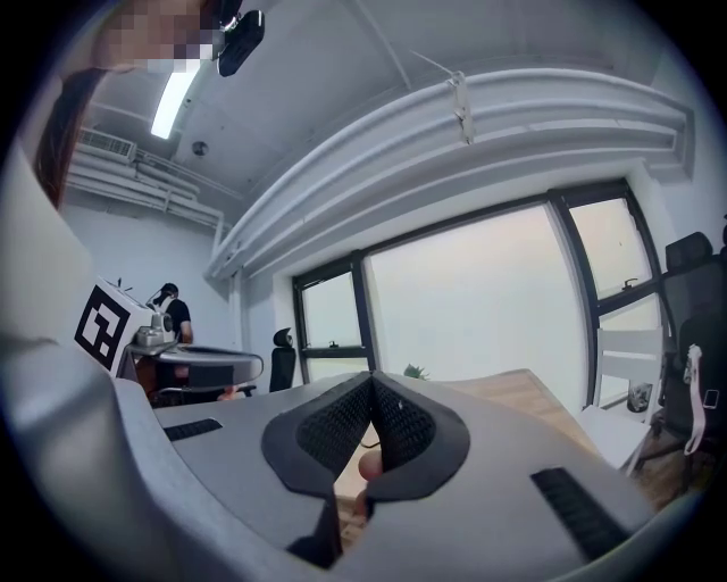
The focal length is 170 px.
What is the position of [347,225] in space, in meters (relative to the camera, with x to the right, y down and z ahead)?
(-0.196, -0.505, 1.277)

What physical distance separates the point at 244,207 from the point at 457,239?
2.829 metres

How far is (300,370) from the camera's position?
1721 millimetres

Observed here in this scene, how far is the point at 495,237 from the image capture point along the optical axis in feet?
3.460

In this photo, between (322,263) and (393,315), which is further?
(322,263)

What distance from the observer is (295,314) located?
6.073 ft

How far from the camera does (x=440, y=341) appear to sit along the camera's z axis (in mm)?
1198

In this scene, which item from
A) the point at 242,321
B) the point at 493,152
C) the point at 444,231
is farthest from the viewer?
the point at 242,321

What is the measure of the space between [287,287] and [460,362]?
1.854m

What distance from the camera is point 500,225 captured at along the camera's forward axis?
103.9 cm

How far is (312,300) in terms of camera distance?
182.9 centimetres

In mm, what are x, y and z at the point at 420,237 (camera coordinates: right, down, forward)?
(387, -426, 1302)

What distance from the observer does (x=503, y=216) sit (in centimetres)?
102.6

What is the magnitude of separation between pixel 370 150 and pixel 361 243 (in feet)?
2.375

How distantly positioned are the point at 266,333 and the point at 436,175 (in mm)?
2168

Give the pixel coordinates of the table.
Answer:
(523, 392)

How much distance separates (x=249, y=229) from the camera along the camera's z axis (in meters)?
1.163

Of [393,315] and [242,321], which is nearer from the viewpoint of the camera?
[393,315]

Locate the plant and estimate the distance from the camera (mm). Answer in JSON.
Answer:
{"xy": [416, 371], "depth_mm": 714}
